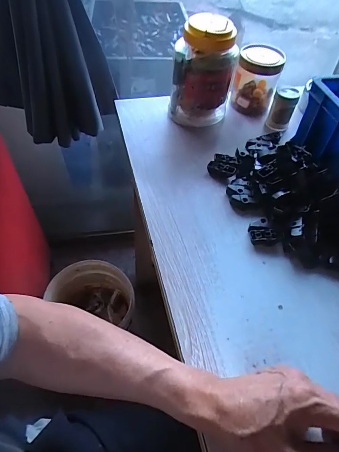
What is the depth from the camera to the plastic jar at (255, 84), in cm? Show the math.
Edges: (265, 45), (248, 115)
True span across the line of sight ≈ 14.7 cm
Apparent span = √((265 − 248)² + (115 − 45)²) = 72 px
Focal length ≈ 310 px
Distance = focal length × true span / apparent span = 310 × 14.7 / 72 = 63.3 cm
